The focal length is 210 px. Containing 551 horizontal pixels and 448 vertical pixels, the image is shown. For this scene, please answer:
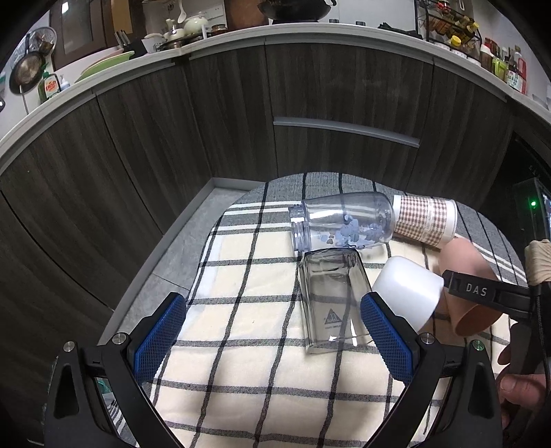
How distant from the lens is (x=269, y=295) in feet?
0.77

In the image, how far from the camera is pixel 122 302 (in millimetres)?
668

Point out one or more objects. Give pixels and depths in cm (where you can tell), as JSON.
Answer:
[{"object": "clear square glass", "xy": [331, 303]}, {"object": "checked cloth", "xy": [241, 362], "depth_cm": 18.5}, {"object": "white cup", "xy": [408, 293], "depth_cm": 15.7}, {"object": "pink cup", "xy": [465, 258]}, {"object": "grey floor", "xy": [179, 248], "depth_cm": 94.7}]

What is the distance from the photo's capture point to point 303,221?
0.23 metres

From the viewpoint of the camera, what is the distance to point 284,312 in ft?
0.72

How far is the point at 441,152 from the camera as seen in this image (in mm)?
596

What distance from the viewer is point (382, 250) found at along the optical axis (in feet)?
0.86

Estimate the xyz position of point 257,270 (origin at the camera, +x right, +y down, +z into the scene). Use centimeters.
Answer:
(-1.9, 4.5, 25.9)

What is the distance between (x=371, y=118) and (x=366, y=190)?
1.628ft

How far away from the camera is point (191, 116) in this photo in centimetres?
83.6

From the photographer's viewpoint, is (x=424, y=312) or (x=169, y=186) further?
(x=169, y=186)

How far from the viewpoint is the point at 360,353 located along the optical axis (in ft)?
0.59

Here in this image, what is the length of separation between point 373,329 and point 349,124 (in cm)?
79.7

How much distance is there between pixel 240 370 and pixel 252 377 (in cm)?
1.4

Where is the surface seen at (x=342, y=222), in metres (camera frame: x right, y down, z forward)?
(0.075, -0.013, 0.221)

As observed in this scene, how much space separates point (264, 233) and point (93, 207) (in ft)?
1.99

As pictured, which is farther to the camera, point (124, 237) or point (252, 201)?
point (124, 237)

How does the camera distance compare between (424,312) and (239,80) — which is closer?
(424,312)
